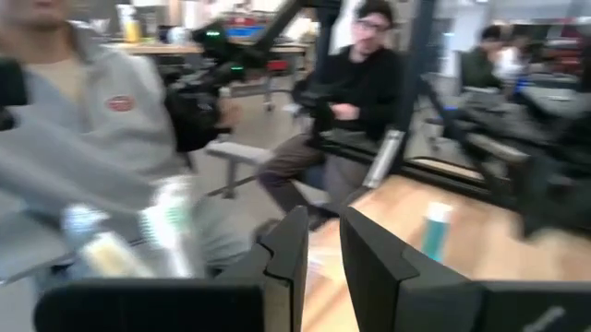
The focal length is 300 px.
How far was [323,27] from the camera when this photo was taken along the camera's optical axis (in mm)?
751

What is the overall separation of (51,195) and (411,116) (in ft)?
2.61

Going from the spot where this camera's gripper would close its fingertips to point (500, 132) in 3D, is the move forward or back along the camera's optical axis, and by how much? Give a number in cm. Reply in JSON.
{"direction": "forward", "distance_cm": 20.7}

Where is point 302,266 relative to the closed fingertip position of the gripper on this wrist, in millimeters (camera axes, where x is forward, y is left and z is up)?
(-29, 9, -8)

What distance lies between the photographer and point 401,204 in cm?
60.5

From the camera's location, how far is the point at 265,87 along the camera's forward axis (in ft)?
16.88

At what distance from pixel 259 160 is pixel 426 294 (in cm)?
89.4

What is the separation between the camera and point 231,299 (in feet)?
0.11

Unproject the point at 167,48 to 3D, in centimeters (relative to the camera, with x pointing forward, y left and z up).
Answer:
(253.7, 108.7, 101.6)

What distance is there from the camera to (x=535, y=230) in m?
0.26

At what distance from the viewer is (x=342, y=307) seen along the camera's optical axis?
36.3 cm

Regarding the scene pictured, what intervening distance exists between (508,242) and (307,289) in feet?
1.19

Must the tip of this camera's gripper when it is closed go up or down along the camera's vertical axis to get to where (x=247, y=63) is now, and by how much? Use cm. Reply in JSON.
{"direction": "up", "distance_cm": 24.9}

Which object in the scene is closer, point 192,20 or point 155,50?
point 155,50

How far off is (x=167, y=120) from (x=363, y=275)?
769 millimetres

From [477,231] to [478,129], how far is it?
0.916 feet

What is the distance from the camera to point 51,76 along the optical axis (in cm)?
59.4

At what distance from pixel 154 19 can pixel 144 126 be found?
9.023 feet

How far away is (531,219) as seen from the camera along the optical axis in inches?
10.21

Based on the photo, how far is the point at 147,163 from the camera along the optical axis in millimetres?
720

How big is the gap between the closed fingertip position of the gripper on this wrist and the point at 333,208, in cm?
46.3

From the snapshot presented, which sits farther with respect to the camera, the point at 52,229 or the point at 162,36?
the point at 162,36

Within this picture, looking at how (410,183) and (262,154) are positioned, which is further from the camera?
(262,154)

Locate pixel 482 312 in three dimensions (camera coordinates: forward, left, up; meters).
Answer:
(0.036, -0.023, -0.017)

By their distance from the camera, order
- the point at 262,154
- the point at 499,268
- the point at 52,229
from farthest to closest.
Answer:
1. the point at 262,154
2. the point at 52,229
3. the point at 499,268

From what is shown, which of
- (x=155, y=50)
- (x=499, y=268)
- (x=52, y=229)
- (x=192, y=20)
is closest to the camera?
(x=499, y=268)

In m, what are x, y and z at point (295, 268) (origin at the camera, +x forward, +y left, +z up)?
(0.065, 0.000, -0.022)
